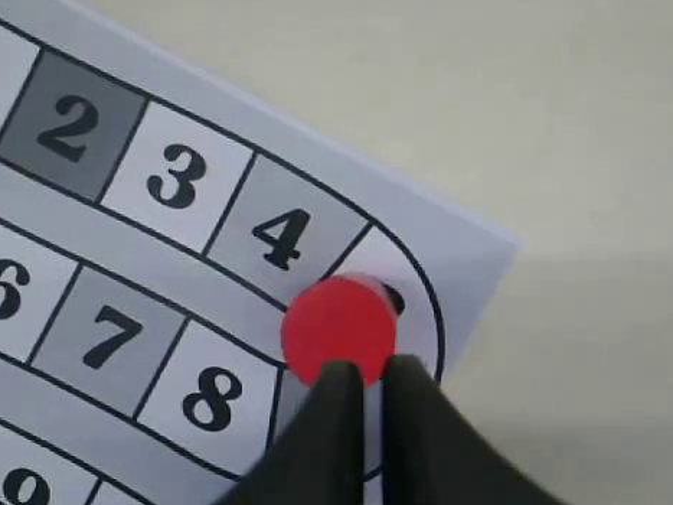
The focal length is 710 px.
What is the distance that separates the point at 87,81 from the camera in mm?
269

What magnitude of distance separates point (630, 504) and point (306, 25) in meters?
0.204

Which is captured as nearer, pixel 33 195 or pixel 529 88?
pixel 529 88

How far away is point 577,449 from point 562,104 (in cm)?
12.1

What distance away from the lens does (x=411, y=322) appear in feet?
0.837

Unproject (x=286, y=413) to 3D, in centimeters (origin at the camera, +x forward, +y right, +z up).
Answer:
(26.0, -1.8, -5.9)

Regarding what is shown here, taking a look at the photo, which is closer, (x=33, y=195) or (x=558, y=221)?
(x=558, y=221)

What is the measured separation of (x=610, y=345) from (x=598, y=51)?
10.3cm

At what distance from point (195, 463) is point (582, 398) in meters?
0.141

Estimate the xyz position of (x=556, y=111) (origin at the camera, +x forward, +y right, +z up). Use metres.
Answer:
(0.250, 0.078, 0.050)

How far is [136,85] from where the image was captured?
0.267 metres

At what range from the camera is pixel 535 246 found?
0.251 metres

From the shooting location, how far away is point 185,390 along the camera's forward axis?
10.40 inches

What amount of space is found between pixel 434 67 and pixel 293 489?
0.205 meters

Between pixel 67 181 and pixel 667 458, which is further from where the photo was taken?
pixel 67 181

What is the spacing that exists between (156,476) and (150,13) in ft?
0.564

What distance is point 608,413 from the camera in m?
0.248

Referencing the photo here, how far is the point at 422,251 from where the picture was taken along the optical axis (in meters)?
0.255

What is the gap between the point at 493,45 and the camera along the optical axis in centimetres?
25.3

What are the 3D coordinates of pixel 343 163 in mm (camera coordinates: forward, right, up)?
(258, 3, 32)

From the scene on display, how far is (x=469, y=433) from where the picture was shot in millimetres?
90
